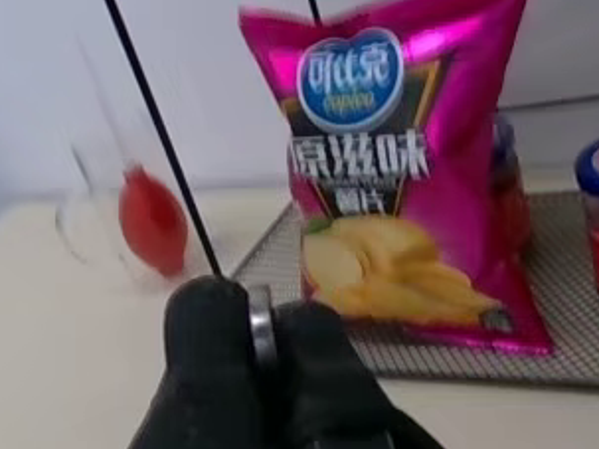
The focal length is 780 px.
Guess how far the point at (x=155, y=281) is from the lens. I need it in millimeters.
Close to 595 millimeters.
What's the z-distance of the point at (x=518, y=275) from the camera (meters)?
0.408 meters or so.
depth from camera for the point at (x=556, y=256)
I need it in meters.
About 0.482 meters.
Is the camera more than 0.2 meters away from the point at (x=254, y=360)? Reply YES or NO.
NO
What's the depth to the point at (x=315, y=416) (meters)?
That's 0.072 meters.
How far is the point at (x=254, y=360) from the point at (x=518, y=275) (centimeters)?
Just about 34.2 centimeters.
